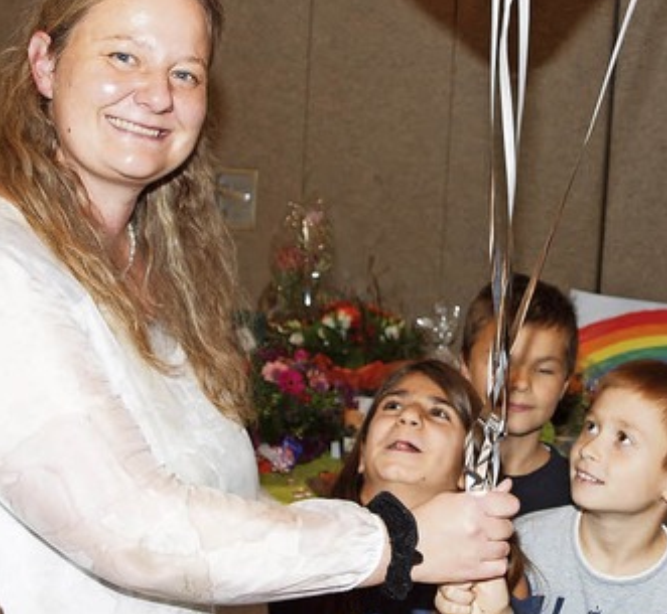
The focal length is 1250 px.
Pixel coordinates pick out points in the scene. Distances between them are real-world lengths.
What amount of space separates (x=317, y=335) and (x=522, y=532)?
1340 mm

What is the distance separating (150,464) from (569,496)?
130 cm

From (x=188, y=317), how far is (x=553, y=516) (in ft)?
2.42

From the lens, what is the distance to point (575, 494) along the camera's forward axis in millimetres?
1887

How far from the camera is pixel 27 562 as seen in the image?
4.43 ft

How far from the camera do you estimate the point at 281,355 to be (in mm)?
3244

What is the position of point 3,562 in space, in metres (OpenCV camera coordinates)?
(-0.35, 0.27, 1.35)

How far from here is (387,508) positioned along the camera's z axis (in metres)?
1.37

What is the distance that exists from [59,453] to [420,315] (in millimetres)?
3088

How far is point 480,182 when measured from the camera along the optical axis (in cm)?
420

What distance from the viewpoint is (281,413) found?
301 cm

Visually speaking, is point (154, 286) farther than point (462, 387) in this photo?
No

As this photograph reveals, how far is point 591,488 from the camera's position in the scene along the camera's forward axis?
1871 millimetres

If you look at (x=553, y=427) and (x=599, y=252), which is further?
(x=599, y=252)

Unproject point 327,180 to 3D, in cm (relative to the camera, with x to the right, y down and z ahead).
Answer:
(-2, -45, 445)

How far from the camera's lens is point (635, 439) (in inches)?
75.2

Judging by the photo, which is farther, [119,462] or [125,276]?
[125,276]

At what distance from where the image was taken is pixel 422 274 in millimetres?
4314

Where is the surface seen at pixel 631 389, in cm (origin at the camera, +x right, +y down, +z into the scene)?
(47, 13, 195)

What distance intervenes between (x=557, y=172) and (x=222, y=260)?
246 cm

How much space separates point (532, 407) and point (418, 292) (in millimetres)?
1819

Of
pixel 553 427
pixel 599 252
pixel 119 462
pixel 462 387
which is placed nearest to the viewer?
pixel 119 462

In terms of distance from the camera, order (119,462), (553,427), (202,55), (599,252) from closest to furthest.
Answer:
(119,462)
(202,55)
(553,427)
(599,252)
